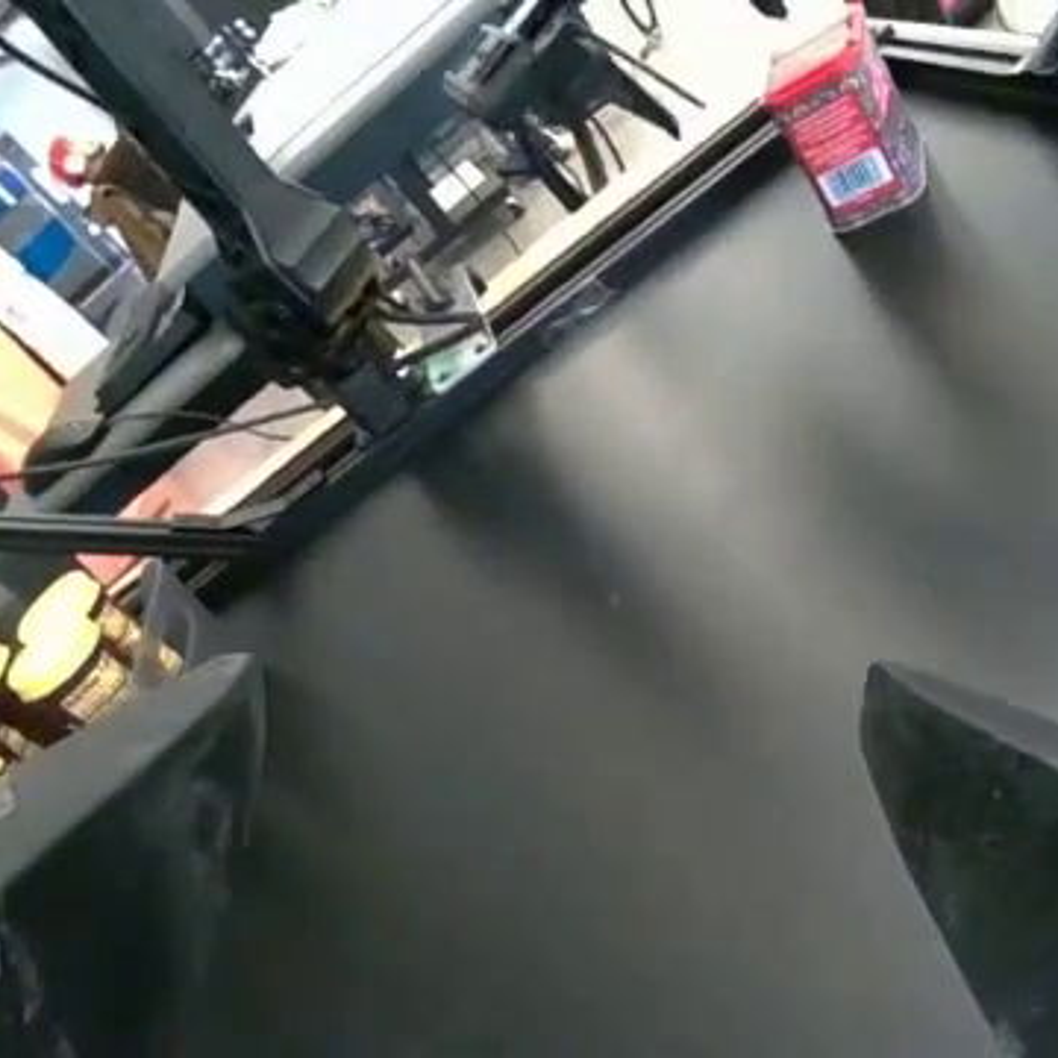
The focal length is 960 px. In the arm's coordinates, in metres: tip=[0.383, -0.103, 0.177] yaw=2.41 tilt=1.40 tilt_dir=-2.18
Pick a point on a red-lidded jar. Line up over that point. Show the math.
Red-lidded jar: pixel (839, 119)
Going straight down, the gripper lands: below the picture
Gap right in the picture ≈ 0.127 m
Gap up in the picture ≈ 0.399 m
Picture right, in the arm's axes = (cos(yaw), sin(yaw)) = (cos(2.41), sin(2.41)) = (-0.744, 0.668)
Picture up, in the arm's axes = (-sin(yaw), cos(yaw)) = (-0.668, -0.744)
Move = gap right × picture right + gap up × picture up = 0.127 × (-0.744, 0.668) + 0.399 × (-0.668, -0.744) = (-0.361, -0.212) m
Target = tip + move = (0.383, -0.103) + (-0.361, -0.212) = (0.022, -0.315) m
Distance to move = √((-0.361)² + (-0.212)²) = 0.419 m
Already lined up (within 0.02 m)? 0.419 ≥ 0.02, so no
